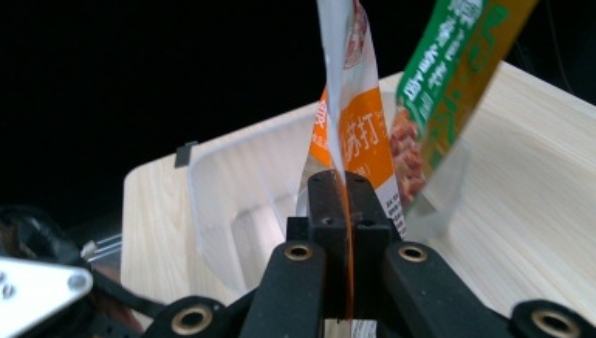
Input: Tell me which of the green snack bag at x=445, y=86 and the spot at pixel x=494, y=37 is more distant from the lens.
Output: The green snack bag at x=445, y=86
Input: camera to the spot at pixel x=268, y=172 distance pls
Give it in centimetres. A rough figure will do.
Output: 38 centimetres
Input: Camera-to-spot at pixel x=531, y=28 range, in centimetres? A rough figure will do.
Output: 120 centimetres
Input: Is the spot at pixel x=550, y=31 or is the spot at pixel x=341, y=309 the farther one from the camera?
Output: The spot at pixel x=550, y=31
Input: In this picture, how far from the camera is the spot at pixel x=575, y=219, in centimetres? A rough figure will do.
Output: 32 centimetres
